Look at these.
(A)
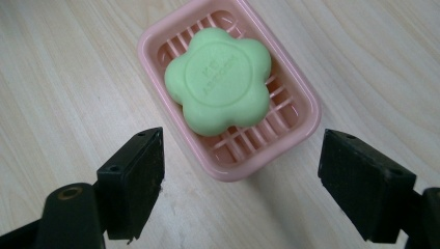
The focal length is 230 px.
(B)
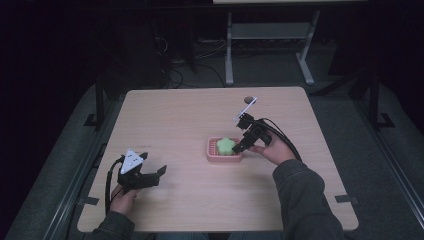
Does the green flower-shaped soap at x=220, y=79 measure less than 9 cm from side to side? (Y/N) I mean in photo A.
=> Y
